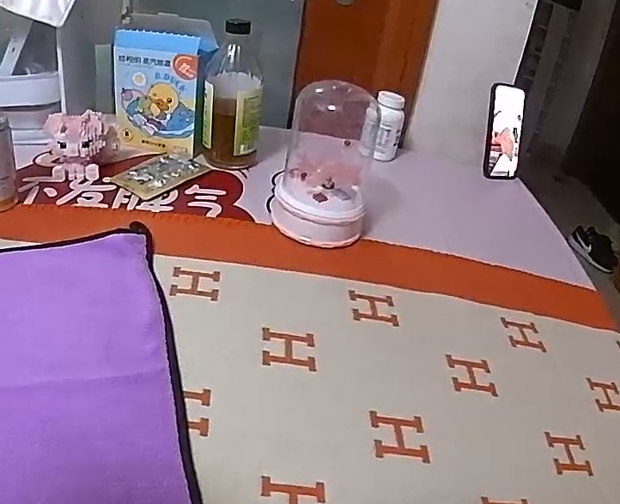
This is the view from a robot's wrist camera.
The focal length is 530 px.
> What's the camera's distance to the spot at pixel column 118, row 239? Measure in inches.
20.0 inches.
> Need the camera-distance difference: the spot at pixel column 161, row 287 minus the spot at pixel column 102, row 464. Measure in inches.
6.3 inches.
> What's the depth of the spot at pixel column 273, row 88 in this frame? Measure in inches.
33.5 inches.
> What depth would a depth sensor at the camera report for the spot at pixel column 545, row 437? Measure in inches.
16.6 inches.
